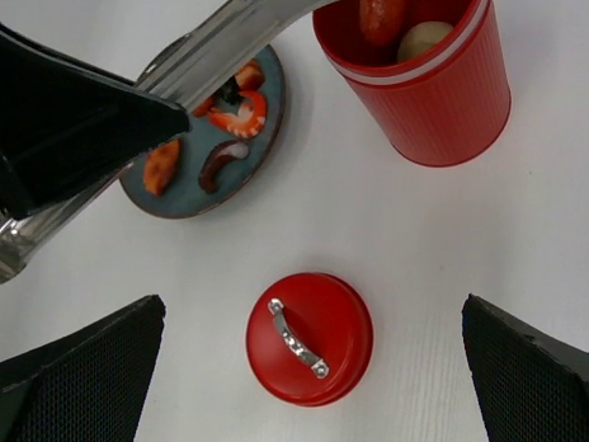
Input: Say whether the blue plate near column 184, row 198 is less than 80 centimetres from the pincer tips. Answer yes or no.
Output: Yes.
